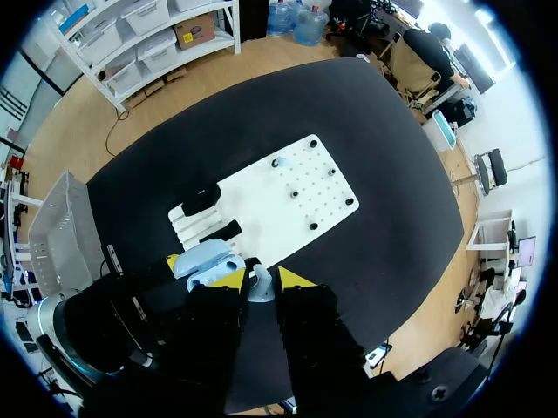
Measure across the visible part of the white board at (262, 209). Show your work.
Physical size: about 15.7 cm
Endpoints: (240, 171), (289, 255)
Size in pixels = sqrt((289 - 240)^2 + (255 - 171)^2) = 97 px
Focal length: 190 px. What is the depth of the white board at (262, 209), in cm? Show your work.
Distance from the camera = focal length * physical size / size in pixels = 190 * 15.7 / 97 = 30.8 cm
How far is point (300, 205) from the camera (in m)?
0.296
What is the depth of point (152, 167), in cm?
29.4
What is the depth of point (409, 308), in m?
0.287
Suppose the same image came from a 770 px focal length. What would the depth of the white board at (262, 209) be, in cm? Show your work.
Distance from the camera = focal length * physical size / size in pixels = 770 * 15.7 / 97 = 124.6 cm
